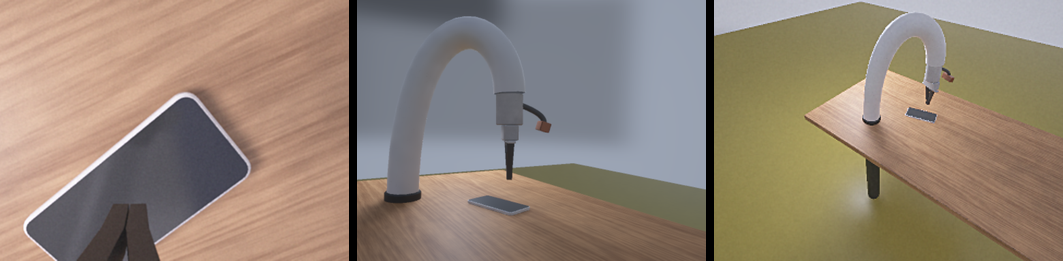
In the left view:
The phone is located 5.9 centimeters from the end effector's fingertips.
